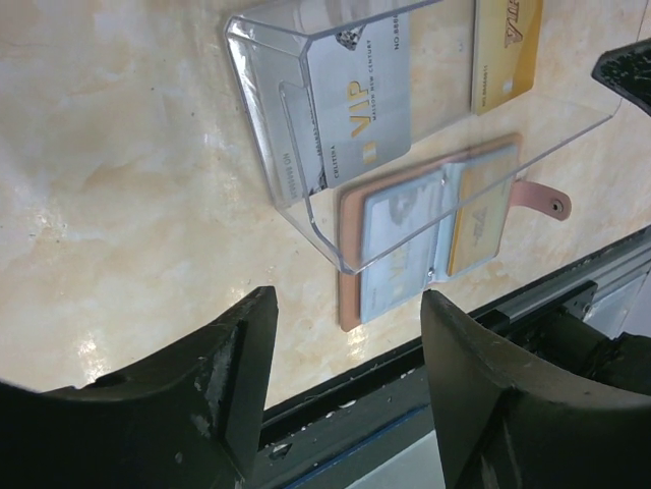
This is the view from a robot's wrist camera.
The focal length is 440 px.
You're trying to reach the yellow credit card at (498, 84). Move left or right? right
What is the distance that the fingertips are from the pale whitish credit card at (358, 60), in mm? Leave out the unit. 122
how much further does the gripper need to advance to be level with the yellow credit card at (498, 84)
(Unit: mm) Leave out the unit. 170
